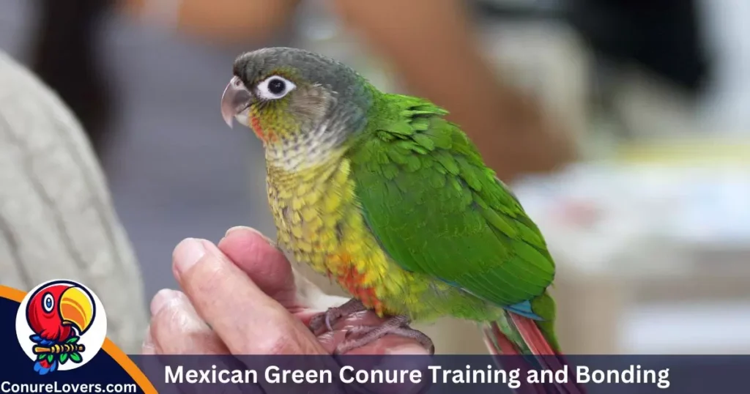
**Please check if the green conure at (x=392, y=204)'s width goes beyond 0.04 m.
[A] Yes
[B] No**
[A] Yes

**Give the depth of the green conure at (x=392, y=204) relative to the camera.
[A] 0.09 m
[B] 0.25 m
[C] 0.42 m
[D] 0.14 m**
[B] 0.25 m

